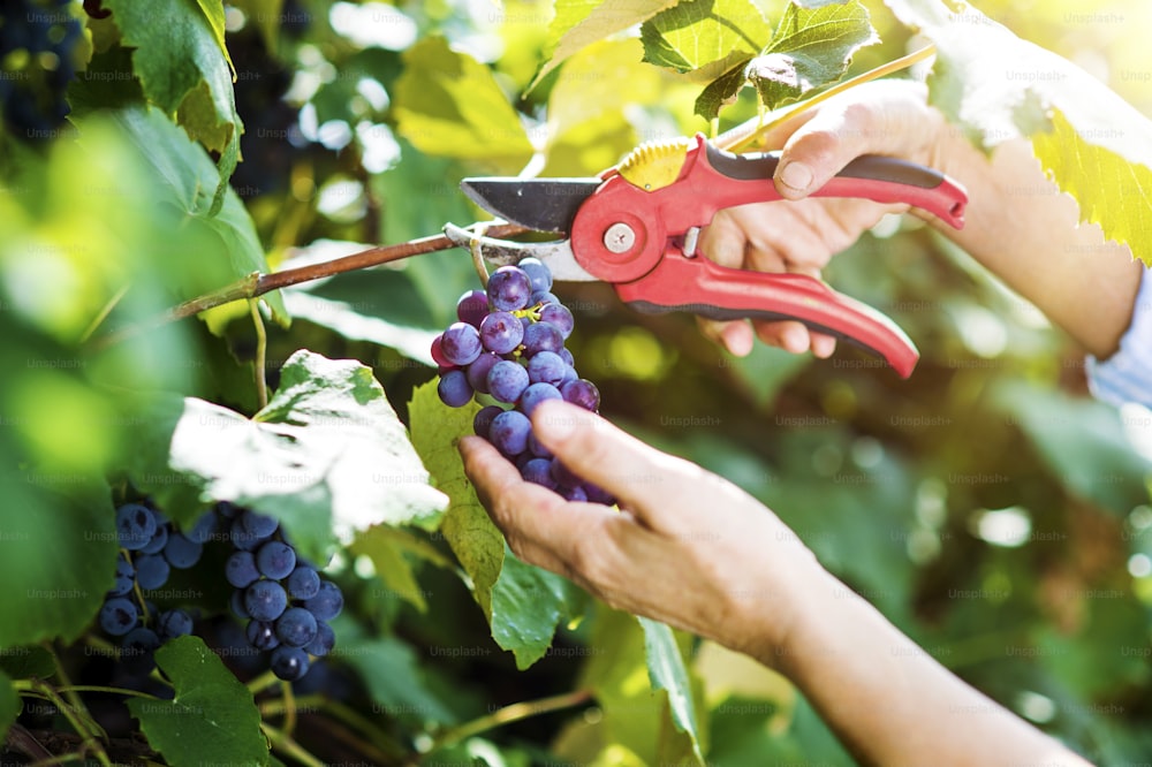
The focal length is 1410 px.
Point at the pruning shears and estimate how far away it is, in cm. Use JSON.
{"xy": [666, 235], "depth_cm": 60.5}
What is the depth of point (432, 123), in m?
0.816
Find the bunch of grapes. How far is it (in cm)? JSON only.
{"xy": [515, 369], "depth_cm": 52.5}
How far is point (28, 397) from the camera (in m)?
0.471
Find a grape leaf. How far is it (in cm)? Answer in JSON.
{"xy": [295, 457], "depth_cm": 48.1}
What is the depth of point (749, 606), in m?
0.508
